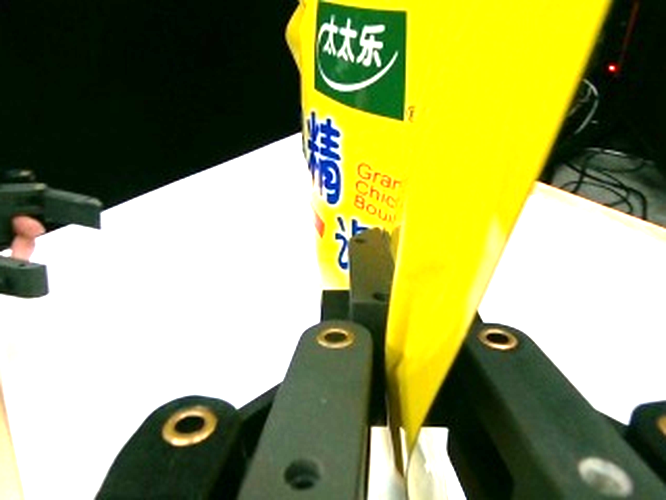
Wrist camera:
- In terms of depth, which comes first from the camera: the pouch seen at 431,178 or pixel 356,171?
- The pouch seen at 431,178.
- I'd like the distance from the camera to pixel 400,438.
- 0.081 metres.
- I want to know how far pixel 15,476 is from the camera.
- 0.300 metres.
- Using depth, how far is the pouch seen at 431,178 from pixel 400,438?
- 0.048 metres.
